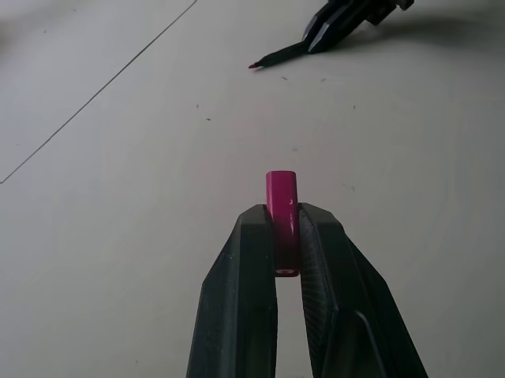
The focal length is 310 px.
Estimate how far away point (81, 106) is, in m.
0.272
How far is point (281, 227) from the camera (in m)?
0.091
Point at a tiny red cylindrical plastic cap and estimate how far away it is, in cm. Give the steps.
Pixel: (281, 181)
Edge pixels: (280, 170), (285, 276)
Size in the image = √((285 - 280)² + (276 - 170)²) = 106 px
True size ≈ 3.4 cm
Depth = focal length × true size / size in the image = 310 × 3.4 / 106 = 9.9 cm
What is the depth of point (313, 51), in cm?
28.9
